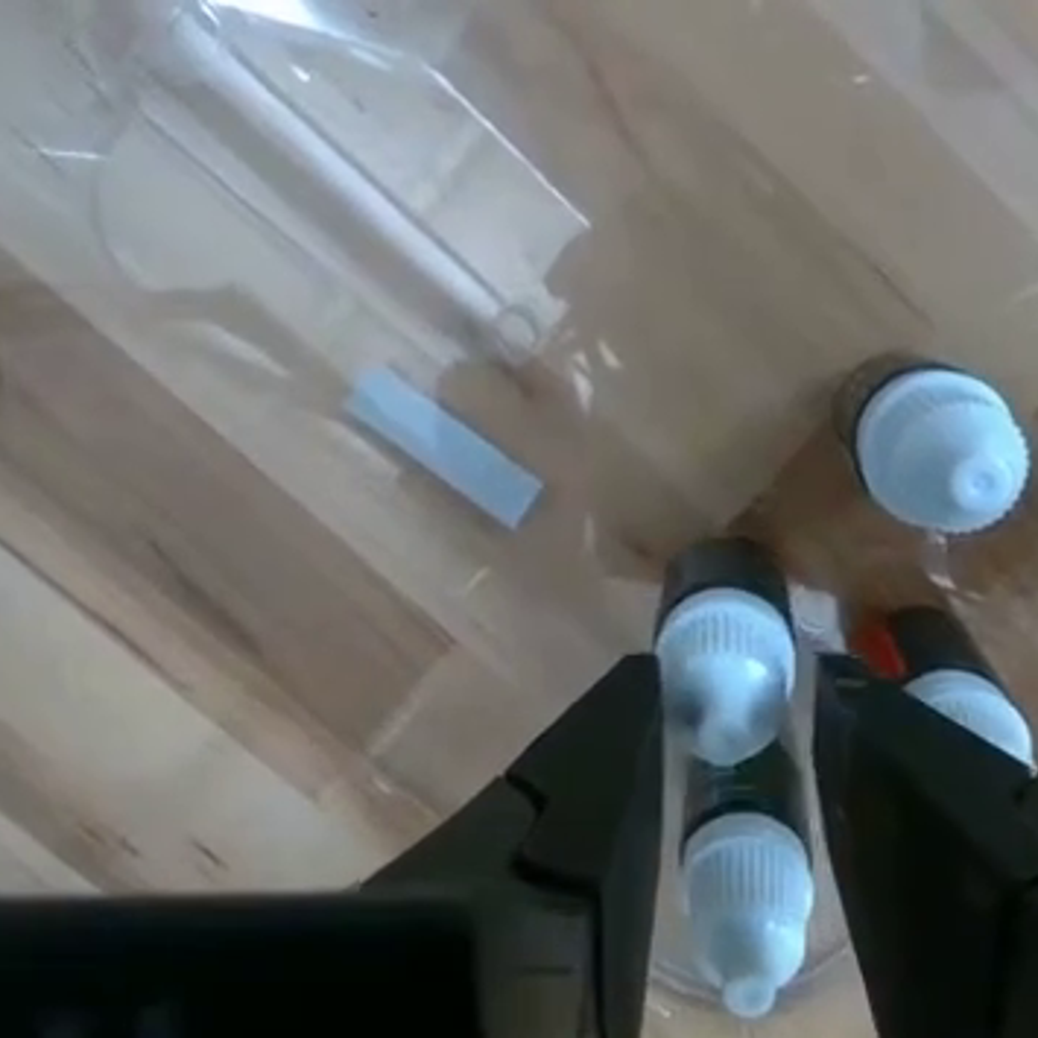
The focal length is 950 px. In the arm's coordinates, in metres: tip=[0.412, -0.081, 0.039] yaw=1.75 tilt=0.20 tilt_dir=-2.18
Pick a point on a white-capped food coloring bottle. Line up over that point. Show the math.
White-capped food coloring bottle: pixel (723, 668)
Going straight down, the gripper lands at: (747, 687)
Gap right in the picture ≈ -0.003 m
Gap up in the picture ≈ 0.006 m
Picture right, in the arm's axes = (cos(yaw), sin(yaw)) = (cos(1.75), sin(1.75)) = (-0.178, 0.984)
Picture up, in the arm's axes = (-sin(yaw), cos(yaw)) = (-0.984, -0.178)
Move = gap right × picture right + gap up × picture up = -0.003 × (-0.178, 0.984) + 0.006 × (-0.984, -0.178) = (-0.005, -0.004) m
New position = tip + move = (0.412, -0.081) + (-0.005, -0.004) = (0.407, -0.085) m
Distance to move = √((-0.005)² + (-0.004)²) = 0.006 m
Lined up before the move (within 0.02 m)? 0.006 < 0.02, so yes
